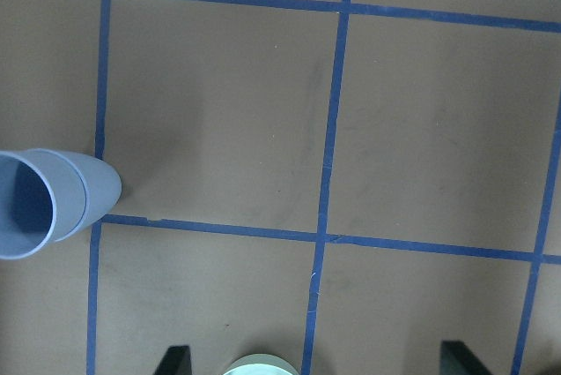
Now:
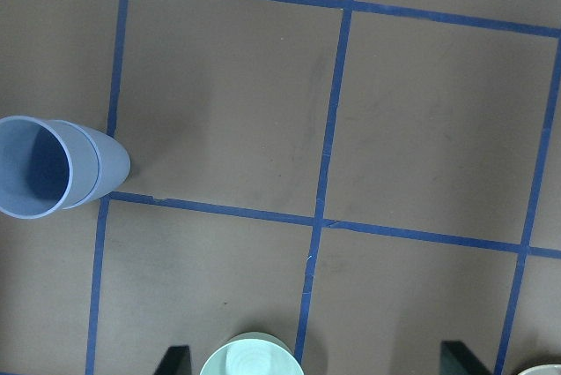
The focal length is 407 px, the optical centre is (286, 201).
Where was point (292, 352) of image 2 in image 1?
[299, 373]
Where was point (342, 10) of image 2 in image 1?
[338, 13]
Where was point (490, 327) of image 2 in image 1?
[503, 339]
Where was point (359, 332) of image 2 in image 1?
[368, 349]
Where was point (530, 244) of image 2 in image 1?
[544, 252]
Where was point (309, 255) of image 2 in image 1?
[313, 272]
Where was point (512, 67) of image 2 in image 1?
[520, 67]
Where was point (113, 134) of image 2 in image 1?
[101, 155]
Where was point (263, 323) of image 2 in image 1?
[268, 344]
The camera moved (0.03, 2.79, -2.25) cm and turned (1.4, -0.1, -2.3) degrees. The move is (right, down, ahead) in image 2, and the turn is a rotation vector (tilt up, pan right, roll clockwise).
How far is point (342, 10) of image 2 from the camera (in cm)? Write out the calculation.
Match in image 1: (338, 13)
Lens distortion: small
Without the rotation = (338, 13) rotated by (-1.4, 0.1, 2.3) degrees = (345, 27)
Disparity in y = 27 − 10 = 17 px
Pixels from centre = 27 − 201 = -174 px
Depth = (focal length × move down − pixels from centre × move ahead) ÷ disparity = (407 × 2.79 − (-174) × (-2.25)) ÷ 17 = (1135.53 − 391.5) ÷ 17 = 744.03 ÷ 17 = 43.8 cm
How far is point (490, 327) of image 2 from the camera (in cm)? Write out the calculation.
Match in image 1: (503, 339)
Lens distortion: small
Without the rotation = (503, 339) rotated by (-1.4, 0.1, 2.3) degrees = (500, 359)
Disparity in y = 359 − 327 = 32 px
Pixels from centre = 359 − 201 = 158 px
Depth = (focal length × move down − pixels from centre × move ahead) ÷ disparity = (407 × 2.79 − 158 × (-2.25)) ÷ 32 = (1135.53 − (-355.5)) ÷ 32 = 1491.03 ÷ 32 = 46.6 cm
